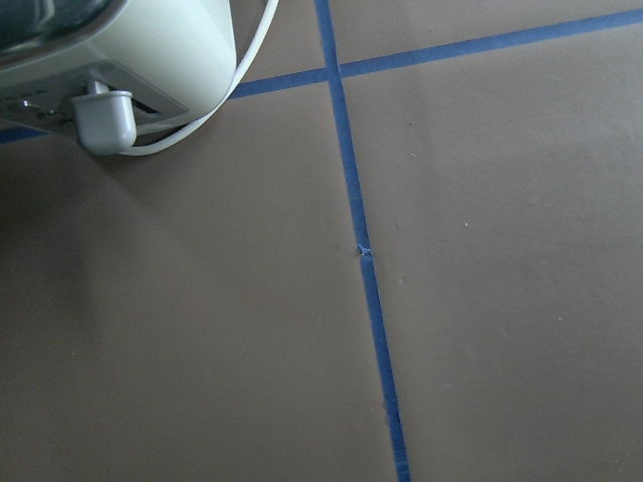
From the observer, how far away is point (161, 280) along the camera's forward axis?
35.5 cm

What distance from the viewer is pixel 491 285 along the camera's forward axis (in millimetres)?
345

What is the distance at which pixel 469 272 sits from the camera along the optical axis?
345 mm

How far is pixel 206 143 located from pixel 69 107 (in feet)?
0.398

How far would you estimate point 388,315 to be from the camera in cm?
35.0

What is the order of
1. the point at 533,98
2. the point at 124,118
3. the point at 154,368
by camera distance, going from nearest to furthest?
the point at 124,118, the point at 533,98, the point at 154,368

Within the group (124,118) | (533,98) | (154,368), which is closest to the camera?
(124,118)

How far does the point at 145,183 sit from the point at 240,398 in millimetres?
178

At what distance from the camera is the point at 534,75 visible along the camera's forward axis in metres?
0.335

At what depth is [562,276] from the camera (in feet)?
1.124

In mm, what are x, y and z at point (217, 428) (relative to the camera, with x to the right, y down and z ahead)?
(-80, 142, 360)

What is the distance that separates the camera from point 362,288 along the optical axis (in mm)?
349

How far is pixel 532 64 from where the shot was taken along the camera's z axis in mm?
334

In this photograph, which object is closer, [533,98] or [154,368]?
[533,98]

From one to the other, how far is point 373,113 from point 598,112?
161mm

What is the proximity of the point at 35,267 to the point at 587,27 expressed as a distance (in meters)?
0.444

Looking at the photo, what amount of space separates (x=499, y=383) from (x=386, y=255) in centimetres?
12.8

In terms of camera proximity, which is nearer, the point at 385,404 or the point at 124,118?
the point at 124,118

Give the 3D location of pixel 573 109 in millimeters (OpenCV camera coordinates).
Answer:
(180, -96, 335)

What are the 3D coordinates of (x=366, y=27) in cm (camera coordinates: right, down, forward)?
(3.2, -15.6, 33.7)

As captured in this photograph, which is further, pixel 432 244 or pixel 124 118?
pixel 432 244

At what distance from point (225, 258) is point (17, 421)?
0.211 m

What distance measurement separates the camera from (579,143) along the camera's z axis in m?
0.336
